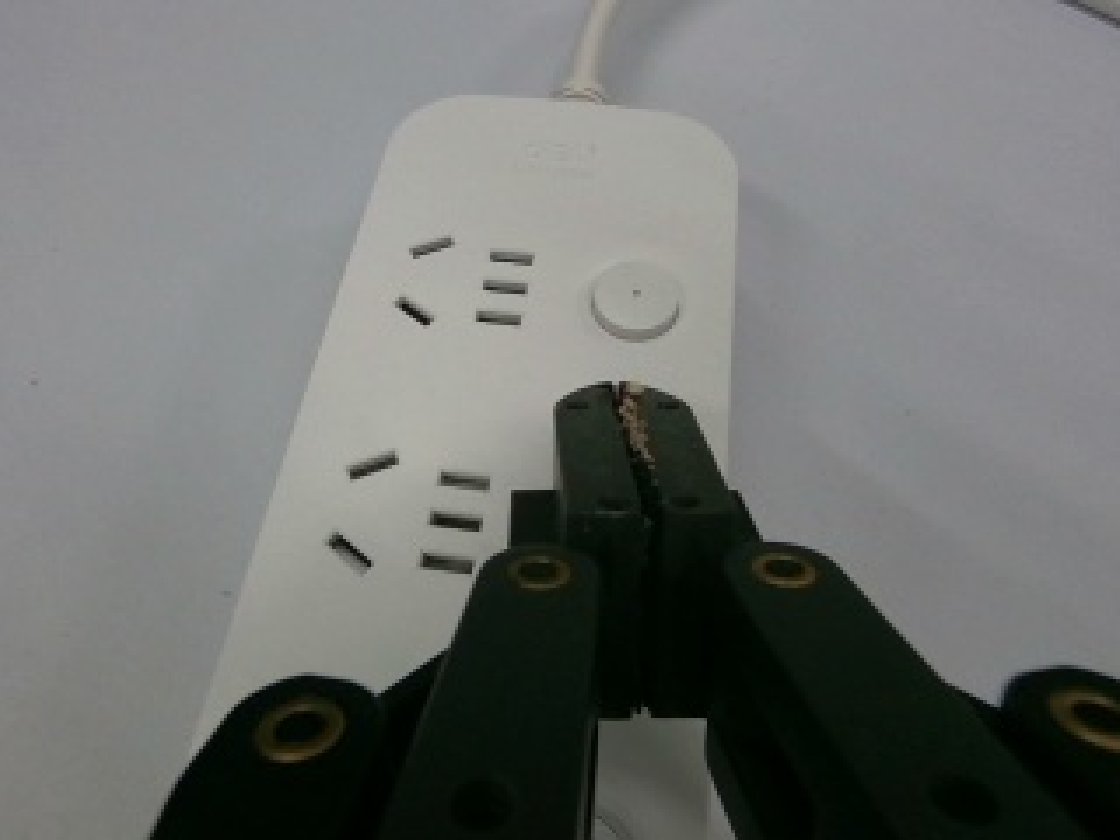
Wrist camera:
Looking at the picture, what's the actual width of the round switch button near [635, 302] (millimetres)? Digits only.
14
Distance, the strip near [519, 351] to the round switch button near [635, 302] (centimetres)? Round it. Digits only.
2
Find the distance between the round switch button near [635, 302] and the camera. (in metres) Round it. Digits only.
0.13
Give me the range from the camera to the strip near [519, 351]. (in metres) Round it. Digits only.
0.12
